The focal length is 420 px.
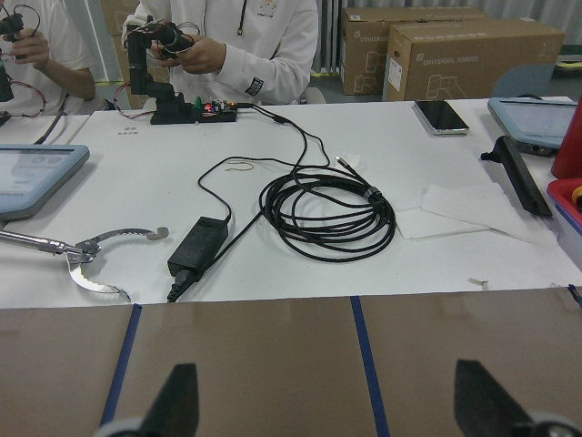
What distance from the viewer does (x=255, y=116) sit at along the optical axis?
39.21 inches

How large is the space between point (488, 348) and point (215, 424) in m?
0.27

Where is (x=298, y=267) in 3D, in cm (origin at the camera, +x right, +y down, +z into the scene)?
(0.8, 7.0, 61.3)

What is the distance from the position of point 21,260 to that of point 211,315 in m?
0.37

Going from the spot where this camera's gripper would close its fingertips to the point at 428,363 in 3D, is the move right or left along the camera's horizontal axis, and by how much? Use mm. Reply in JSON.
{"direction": "right", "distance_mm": 118}

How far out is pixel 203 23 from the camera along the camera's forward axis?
125.4 centimetres

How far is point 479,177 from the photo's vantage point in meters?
0.78

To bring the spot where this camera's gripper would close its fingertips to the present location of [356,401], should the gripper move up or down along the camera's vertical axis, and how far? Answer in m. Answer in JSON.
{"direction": "down", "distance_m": 0.105}

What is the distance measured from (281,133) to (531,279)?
1.866ft

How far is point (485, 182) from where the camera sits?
766 millimetres

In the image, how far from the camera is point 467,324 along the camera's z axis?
1.434 feet

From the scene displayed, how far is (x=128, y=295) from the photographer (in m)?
0.57

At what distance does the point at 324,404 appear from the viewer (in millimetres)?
374

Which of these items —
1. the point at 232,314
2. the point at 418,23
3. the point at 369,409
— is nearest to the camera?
the point at 369,409

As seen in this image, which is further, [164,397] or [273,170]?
[273,170]

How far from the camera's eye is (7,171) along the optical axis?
2.523 ft

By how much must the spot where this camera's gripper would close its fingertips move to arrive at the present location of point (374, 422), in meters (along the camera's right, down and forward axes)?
(0.058, 0.117, 0.201)

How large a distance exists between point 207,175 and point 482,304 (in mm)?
537

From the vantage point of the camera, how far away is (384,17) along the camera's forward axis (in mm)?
2688

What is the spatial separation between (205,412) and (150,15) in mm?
1301

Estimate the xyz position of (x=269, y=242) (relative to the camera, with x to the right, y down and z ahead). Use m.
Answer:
(-0.036, 0.037, 0.656)

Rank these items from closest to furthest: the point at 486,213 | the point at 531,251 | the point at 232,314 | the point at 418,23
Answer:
the point at 232,314
the point at 531,251
the point at 486,213
the point at 418,23

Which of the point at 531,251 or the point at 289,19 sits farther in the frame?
the point at 289,19

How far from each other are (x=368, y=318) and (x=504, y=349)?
0.437ft

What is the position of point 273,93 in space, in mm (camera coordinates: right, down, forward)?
(-60, -380, 1286)

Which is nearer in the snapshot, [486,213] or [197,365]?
[197,365]

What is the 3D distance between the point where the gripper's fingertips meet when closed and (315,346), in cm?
27.0
